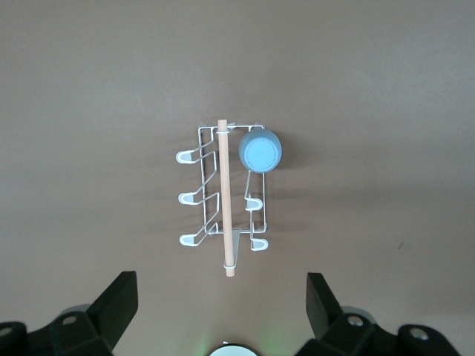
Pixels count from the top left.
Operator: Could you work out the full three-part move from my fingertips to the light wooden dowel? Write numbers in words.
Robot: one inch left; five inches up; ten inches forward
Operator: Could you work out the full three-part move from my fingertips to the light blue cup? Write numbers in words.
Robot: two inches right; four inches up; eleven inches forward
